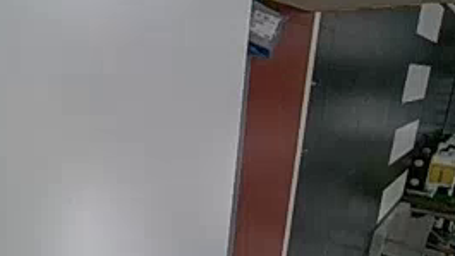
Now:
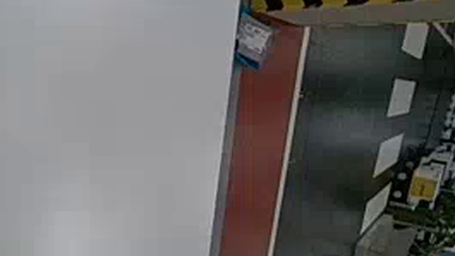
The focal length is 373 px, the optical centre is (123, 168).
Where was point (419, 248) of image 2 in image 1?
[438, 236]
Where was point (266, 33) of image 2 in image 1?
[276, 19]
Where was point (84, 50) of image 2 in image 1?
[98, 27]
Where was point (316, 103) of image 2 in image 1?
[328, 90]
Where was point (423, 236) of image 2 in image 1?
[441, 224]
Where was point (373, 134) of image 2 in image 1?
[387, 121]
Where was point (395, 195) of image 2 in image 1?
[412, 182]
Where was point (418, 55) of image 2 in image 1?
[433, 39]
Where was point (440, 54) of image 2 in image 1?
out of view
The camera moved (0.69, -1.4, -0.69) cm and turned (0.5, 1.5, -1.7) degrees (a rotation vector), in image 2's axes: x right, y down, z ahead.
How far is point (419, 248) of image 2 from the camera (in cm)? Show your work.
In image 1: (438, 236)
Lens distortion: too large to triangulate
Depth by eye ≈ 788.9 cm
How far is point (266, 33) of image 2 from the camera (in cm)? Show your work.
In image 1: (276, 19)
Lens distortion: small
Without the rotation = (276, 19) rotated by (-0.5, -1.5, 1.7) degrees = (268, 29)
Shift in y = 29 - 33 = -4 px, too small to triangulate
Depth by eye ≈ 189.2 cm
